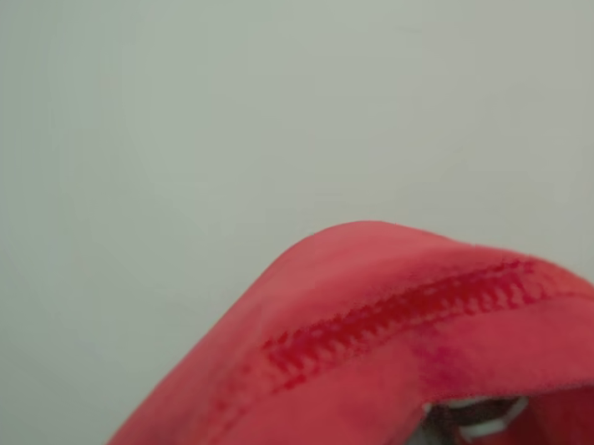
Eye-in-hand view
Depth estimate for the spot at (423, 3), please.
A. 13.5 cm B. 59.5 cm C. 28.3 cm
B. 59.5 cm
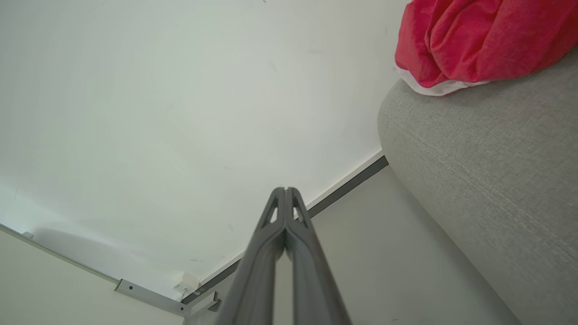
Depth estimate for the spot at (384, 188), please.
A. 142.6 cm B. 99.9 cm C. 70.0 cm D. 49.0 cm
C. 70.0 cm
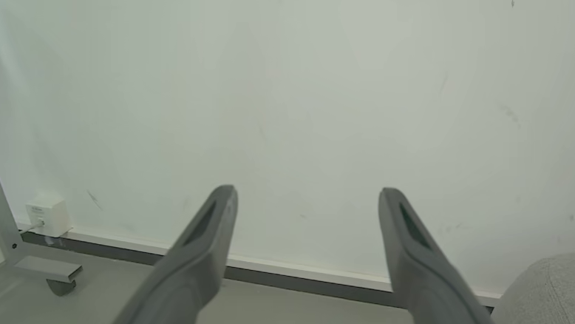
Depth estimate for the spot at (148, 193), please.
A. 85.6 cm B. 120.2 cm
A. 85.6 cm
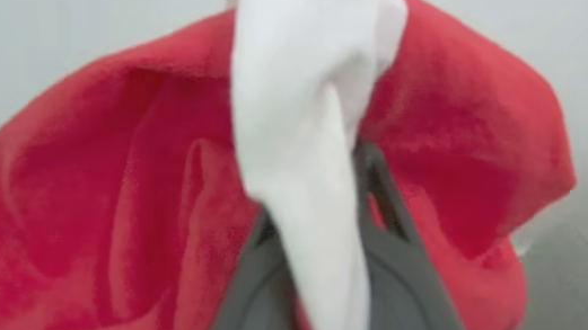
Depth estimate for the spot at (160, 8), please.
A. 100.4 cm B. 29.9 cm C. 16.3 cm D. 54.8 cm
D. 54.8 cm
